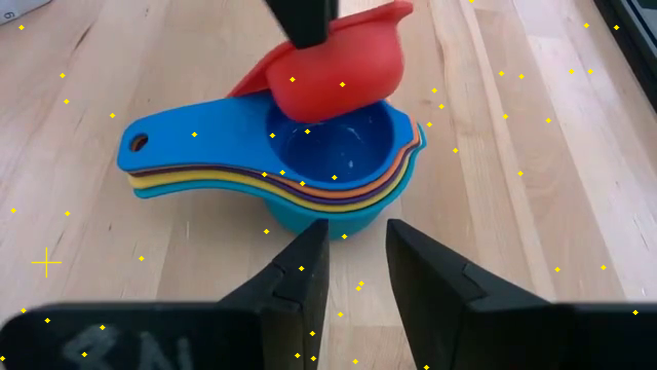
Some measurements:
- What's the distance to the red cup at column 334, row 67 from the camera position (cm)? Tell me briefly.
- About 12.6 centimeters from the camera.
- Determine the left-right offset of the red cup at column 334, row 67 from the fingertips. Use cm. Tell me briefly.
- Just about 0.8 centimeters left.
